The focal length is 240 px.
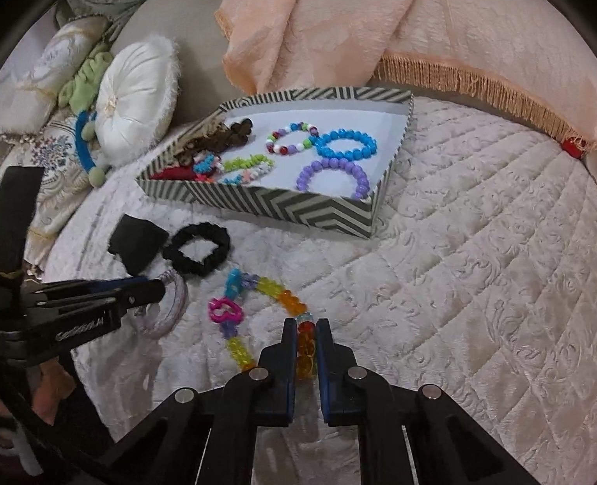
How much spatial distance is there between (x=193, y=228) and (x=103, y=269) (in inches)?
6.28

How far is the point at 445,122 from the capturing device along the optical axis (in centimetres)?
24.3

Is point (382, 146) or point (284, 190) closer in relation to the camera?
point (284, 190)

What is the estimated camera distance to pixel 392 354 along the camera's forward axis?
0.360 ft

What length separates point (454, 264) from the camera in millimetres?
132

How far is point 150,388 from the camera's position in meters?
0.12

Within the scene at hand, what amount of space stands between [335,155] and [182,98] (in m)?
0.57

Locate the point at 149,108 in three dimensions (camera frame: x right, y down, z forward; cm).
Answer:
(-34.2, -32.1, 41.5)

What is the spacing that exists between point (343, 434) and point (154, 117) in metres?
0.63

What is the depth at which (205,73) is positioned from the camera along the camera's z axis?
1.516 feet

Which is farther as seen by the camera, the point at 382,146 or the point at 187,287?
the point at 382,146

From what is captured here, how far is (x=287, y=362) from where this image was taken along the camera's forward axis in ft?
0.27

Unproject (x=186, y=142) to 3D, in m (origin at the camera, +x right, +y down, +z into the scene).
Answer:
(-0.143, -0.132, 0.269)

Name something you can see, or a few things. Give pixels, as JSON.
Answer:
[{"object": "colourful bead bracelet", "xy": [268, 289]}]

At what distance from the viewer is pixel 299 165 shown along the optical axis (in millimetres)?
235

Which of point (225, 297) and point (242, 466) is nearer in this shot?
point (242, 466)

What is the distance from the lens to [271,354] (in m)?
0.09

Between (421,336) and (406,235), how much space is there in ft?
0.23
